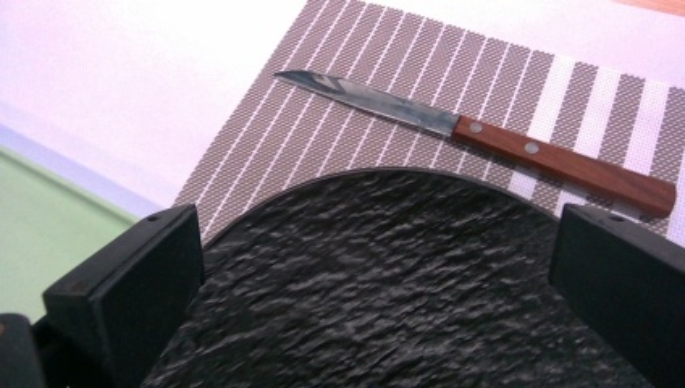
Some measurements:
Q1. Is the wooden-handled knife at (485, 138) at less than 39 cm from the camera?
A1. yes

Q2. Report the depth value at the plate at (380, 283).
A2. 14.4 cm

Q3. Work out how far the placemat at (267, 138) is from the camera's viewpoint.
A3. 19.3 cm

Q4. Is point (94, 84) more distant from the camera than 30 cm?
A4. no

Q5. Give me the depth of point (88, 115).
A5. 21.2 cm

